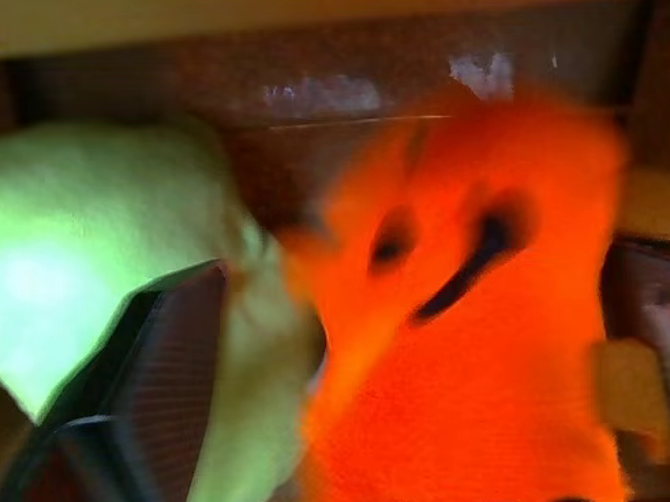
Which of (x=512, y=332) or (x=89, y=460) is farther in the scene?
(x=512, y=332)

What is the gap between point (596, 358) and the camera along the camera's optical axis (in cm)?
9.7

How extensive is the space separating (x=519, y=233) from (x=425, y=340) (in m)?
0.03

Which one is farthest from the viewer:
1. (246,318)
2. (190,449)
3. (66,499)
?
(246,318)

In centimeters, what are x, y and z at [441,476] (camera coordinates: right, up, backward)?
(2.0, -4.2, -10.2)

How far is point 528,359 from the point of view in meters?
0.10

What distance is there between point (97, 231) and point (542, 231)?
9.4 cm

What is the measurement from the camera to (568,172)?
0.347 feet

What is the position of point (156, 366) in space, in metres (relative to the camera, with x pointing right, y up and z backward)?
(-0.026, -0.017, -0.080)

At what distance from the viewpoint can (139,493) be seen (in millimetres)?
72

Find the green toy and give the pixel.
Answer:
(64, 266)

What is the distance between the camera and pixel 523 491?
9.4 cm

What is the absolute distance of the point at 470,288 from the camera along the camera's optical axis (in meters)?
0.10

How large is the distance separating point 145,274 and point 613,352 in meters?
0.10

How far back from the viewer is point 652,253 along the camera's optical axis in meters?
0.09

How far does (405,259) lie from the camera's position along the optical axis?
0.375 feet

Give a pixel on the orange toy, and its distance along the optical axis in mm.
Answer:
(460, 336), 102 mm

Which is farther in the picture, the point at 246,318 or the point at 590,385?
the point at 246,318
